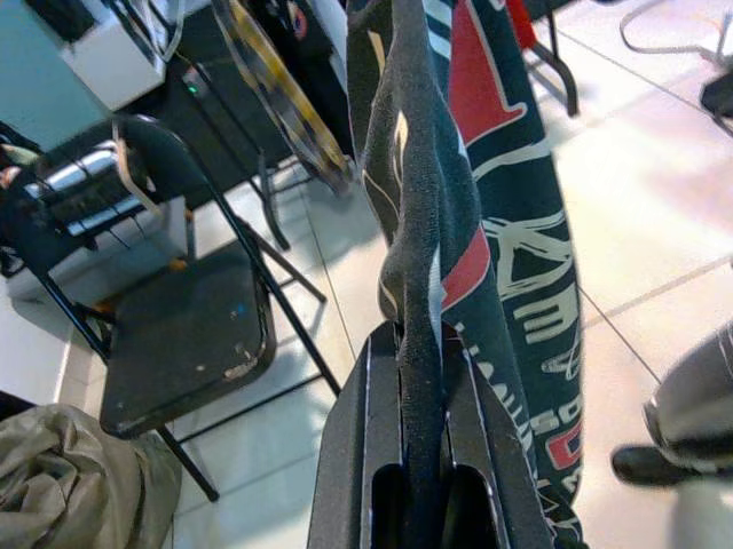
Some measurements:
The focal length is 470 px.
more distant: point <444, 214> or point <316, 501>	point <444, 214>
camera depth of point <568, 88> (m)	1.45
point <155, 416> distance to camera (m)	0.80
